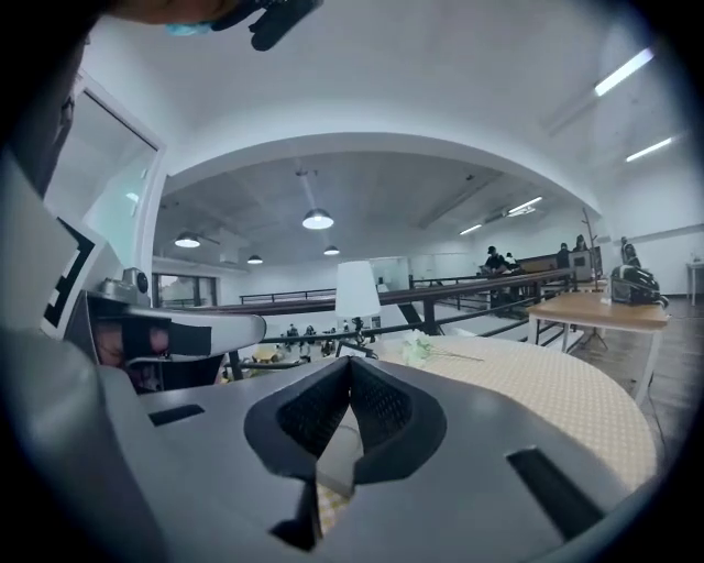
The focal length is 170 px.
Is point 454,353 or point 350,430 the nearer one? Reply in plain English.
That's point 350,430.
From the camera's point of view, which is nearer: point 329,142 or point 246,320? Reply in plain English.
Point 246,320, by the look of it.
Point 435,360 is how far from point 319,335? Reply in plain English.
The distance is about 646 millimetres.
Please tell me whether point 213,173 or point 435,360 is farther from the camera. Reply in plain English.
Probably point 213,173.
Estimate the real-world distance between point 329,142 and point 246,320. Reply in plain English.
~1367 millimetres
If I drew a straight line from point 213,173 to point 454,353, how long would it be? Reply in plain English.
2001 millimetres
Report the depth value at point 319,335. Reply in plain English.
Depth: 945 millimetres.
